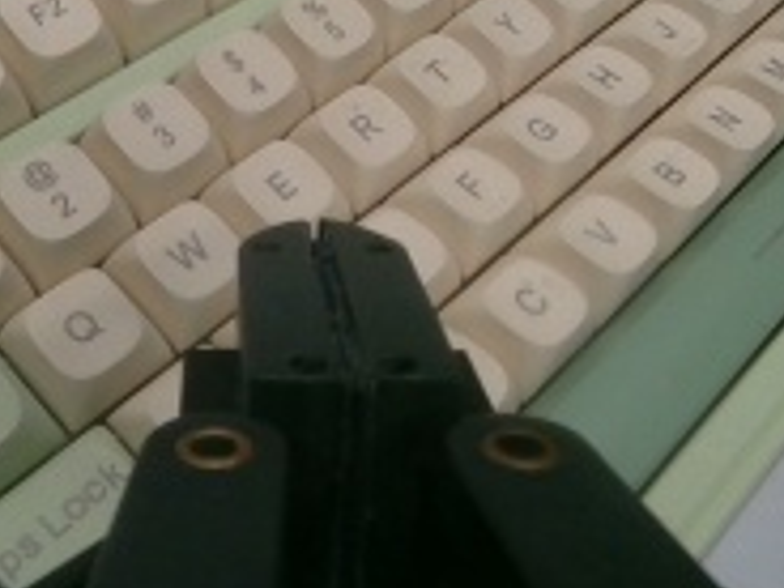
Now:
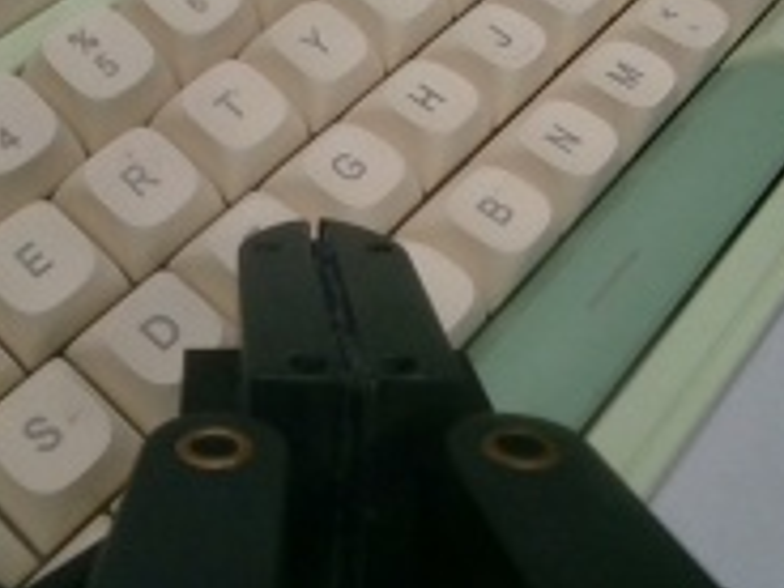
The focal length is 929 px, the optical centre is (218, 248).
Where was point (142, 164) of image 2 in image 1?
[368, 114]
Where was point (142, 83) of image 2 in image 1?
[353, 54]
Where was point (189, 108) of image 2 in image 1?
[405, 72]
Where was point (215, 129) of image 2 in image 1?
[424, 92]
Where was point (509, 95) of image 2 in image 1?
[673, 81]
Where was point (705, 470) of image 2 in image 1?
out of view
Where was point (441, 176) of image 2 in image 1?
[615, 145]
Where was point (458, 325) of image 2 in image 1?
[640, 266]
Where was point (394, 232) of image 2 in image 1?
[575, 189]
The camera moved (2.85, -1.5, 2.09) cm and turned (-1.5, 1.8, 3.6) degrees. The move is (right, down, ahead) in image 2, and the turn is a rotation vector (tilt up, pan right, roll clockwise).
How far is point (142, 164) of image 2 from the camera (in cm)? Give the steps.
In image 1: (368, 114)
Lens distortion: small
With the camera's turn undone = (368, 114) rotated by (1.5, -1.8, -3.6) degrees = (329, 81)
Parallax in x = 329 − 142 = 187 px
Pixels from centre = 329 − 218 = 111 px
Depth = (focal length × move right − pixels from centre × move ahead) / parallax = (929 × 2.85 − 111 × 2.09) / 187 = (2647.65 − 231.99) / 187 = 2415.66 / 187 = 12.9 cm
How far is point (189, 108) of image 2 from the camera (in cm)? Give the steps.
In image 1: (405, 72)
Lens distortion: small
With the camera's turn undone = (405, 72) rotated by (1.5, -1.8, -3.6) degrees = (364, 37)
Parallax in x = 364 − 189 = 175 px
Pixels from centre = 364 − 218 = 146 px
Depth = (focal length × move right − pixels from centre × move ahead) / parallax = (929 × 2.85 − 146 × 2.09) / 175 = (2647.65 − 305.14) / 175 = 2342.51 / 175 = 13.4 cm
